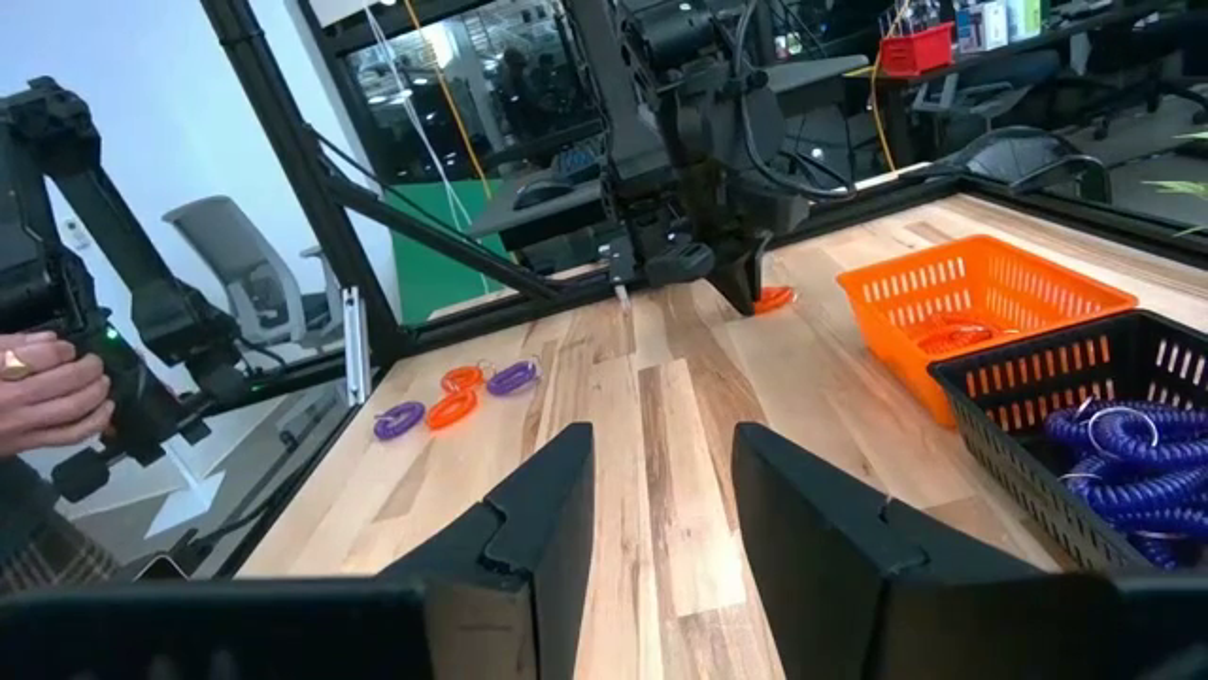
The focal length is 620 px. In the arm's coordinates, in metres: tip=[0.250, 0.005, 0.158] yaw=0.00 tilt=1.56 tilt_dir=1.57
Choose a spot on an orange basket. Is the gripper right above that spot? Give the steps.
Orange basket: at (950, 301)
Where the gripper would land: below the image
Error right in the image ≈ 0.205 m
Error up in the image ≈ 0.338 m
Image right, in the arm's axes = (cos(yaw), sin(yaw)) = (cos(0.00), sin(0.00)) = (1.000, 0.000)
Image up, in the arm's axes = (-sin(yaw), cos(yaw)) = (0.000, 1.000)
Move = error right × image right + error up × image up = 0.205 × (1.000, 0.000) + 0.338 × (0.000, 1.000) = (0.205, 0.338) m
Goal = tip + move = (0.250, 0.005) + (0.205, 0.338) = (0.455, 0.343) m
Length of the move = √(0.205² + 0.338²) = 0.395 m
Lined up (within 0.02 m)? 0.395 ≥ 0.02, so no
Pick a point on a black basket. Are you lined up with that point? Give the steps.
Black basket: at (1129, 356)
Where the gripper would land: below the image
Error right in the image ≈ 0.222 m
Error up in the image ≈ 0.191 m
Image right, in the arm's axes = (cos(yaw), sin(yaw)) = (cos(0.00), sin(0.00)) = (1.000, 0.000)
Image up, in the arm's axes = (-sin(yaw), cos(yaw)) = (0.000, 1.000)
Move = error right × image right + error up × image up = 0.222 × (1.000, 0.000) + 0.191 × (0.000, 1.000) = (0.222, 0.191) m
Goal = tip + move = (0.250, 0.005) + (0.222, 0.191) = (0.472, 0.196) m
Length of the move = √(0.222² + 0.191²) = 0.293 m
Lined up (within 0.02 m)? 0.293 ≥ 0.02, so no
